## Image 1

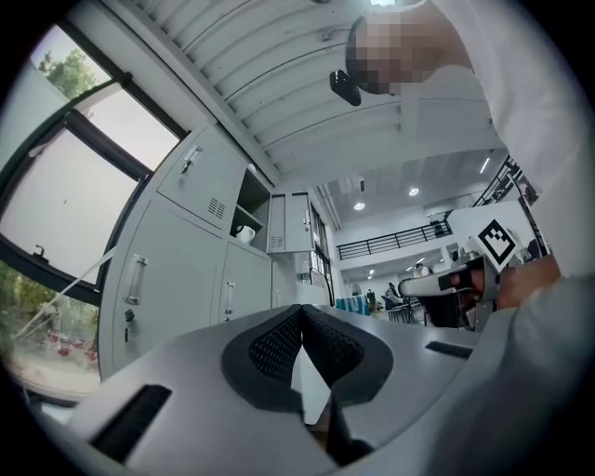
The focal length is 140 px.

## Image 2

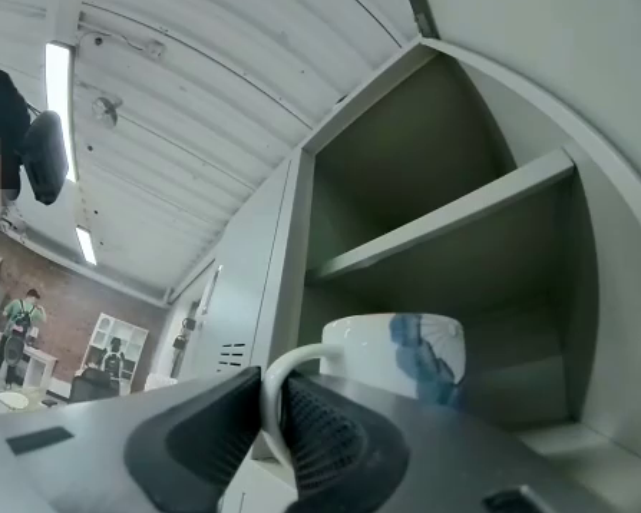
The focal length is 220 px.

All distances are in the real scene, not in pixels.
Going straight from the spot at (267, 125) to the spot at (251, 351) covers 151 cm.
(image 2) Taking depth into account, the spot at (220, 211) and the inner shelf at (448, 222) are 217 cm apart.
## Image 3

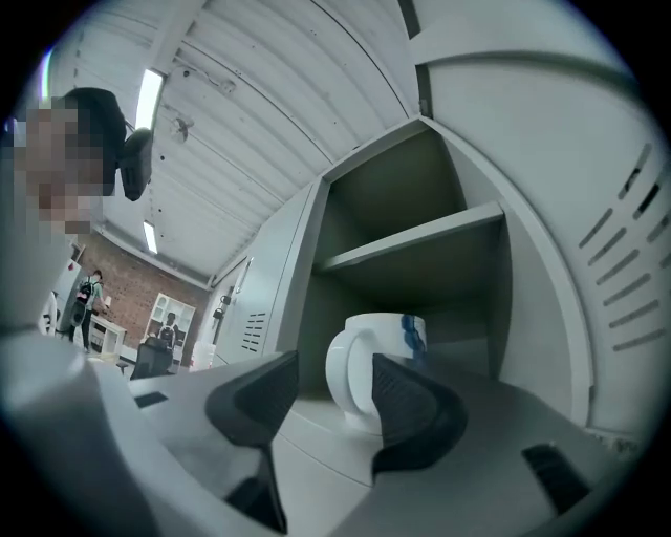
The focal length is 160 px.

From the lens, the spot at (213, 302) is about 327 cm away.
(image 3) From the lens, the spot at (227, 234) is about 225 cm away.
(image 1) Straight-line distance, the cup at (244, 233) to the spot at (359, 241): 686 cm.
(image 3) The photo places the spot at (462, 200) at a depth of 28 cm.
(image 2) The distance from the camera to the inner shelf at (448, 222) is 17 cm.
